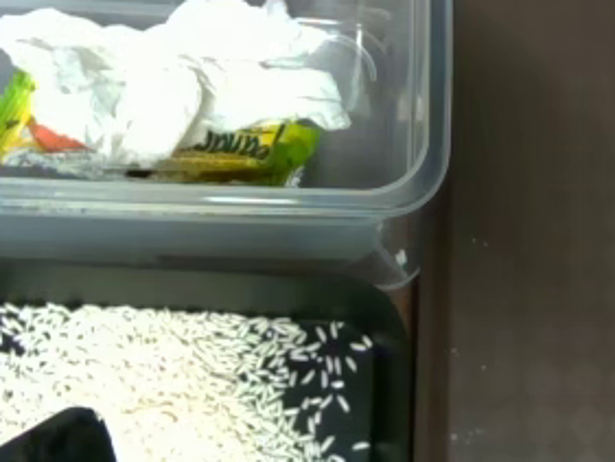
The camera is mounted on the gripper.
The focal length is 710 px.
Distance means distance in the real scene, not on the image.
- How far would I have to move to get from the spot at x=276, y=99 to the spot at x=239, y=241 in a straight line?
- 6.5 centimeters
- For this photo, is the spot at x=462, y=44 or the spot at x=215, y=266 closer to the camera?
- the spot at x=215, y=266
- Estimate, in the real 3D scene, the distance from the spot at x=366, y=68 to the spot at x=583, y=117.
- 10.3 centimeters
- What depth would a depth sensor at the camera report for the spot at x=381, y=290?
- 28.8 centimeters
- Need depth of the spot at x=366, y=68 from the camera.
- 31.0 centimeters
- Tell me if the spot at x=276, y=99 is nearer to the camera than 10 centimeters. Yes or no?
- no
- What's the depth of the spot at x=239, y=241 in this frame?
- 25.6 centimeters
